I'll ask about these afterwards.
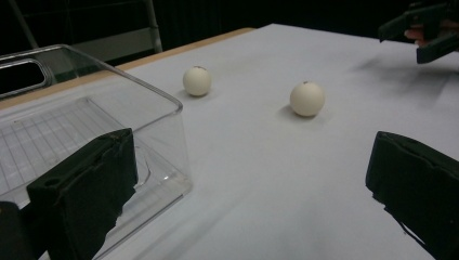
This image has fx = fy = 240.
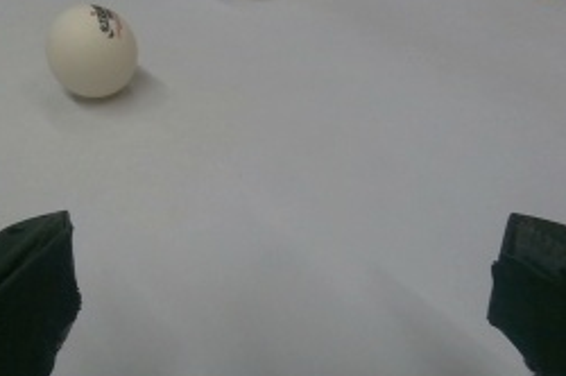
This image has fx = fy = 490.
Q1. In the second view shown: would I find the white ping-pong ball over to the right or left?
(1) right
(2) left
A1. 2

